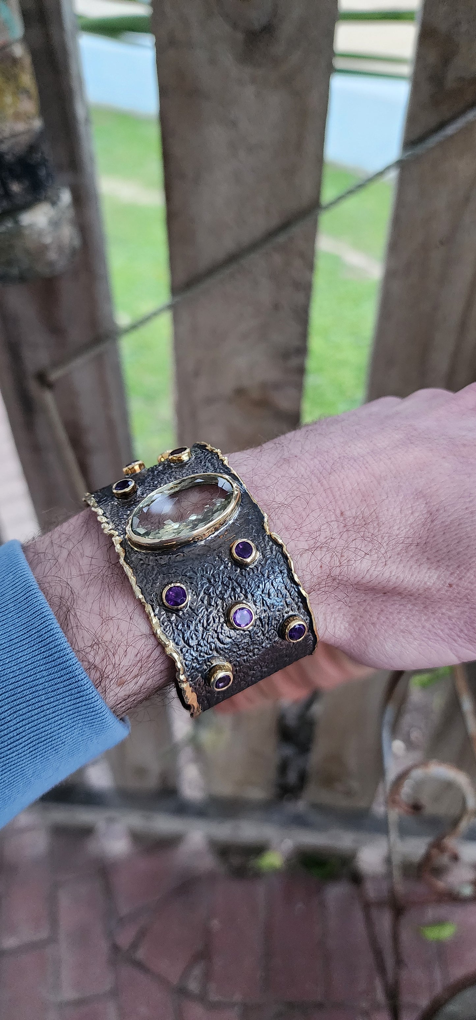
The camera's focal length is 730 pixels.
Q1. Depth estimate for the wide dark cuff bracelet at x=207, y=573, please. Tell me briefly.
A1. Around 16.8 centimetres.

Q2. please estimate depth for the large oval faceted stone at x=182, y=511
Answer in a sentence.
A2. That's 17.3 centimetres.

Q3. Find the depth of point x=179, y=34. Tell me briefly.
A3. Depth: 18.3 centimetres.

